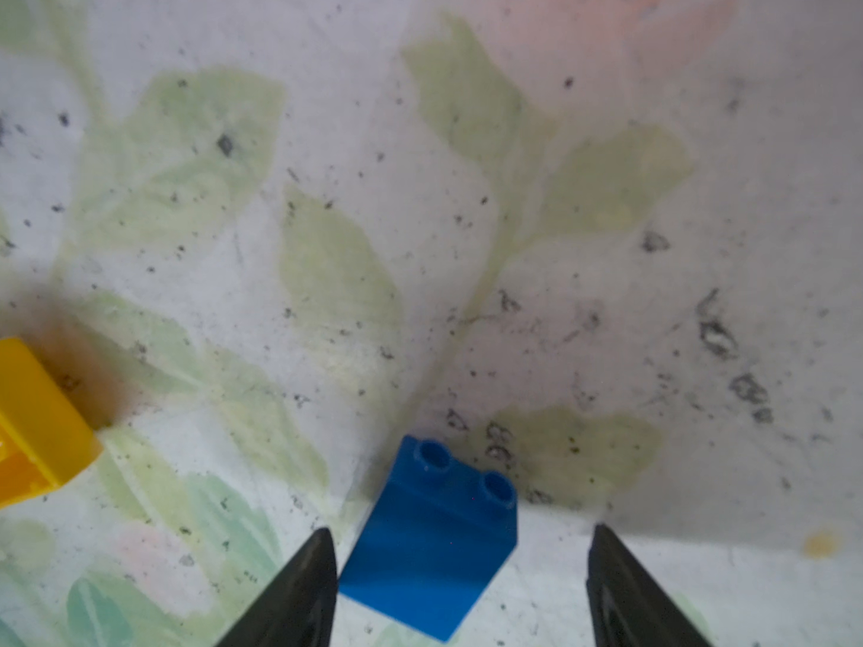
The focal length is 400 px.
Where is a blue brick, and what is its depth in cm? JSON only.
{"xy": [434, 546], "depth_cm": 8.9}
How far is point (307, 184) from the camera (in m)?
0.080
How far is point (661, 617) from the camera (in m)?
0.065
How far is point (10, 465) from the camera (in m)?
0.090
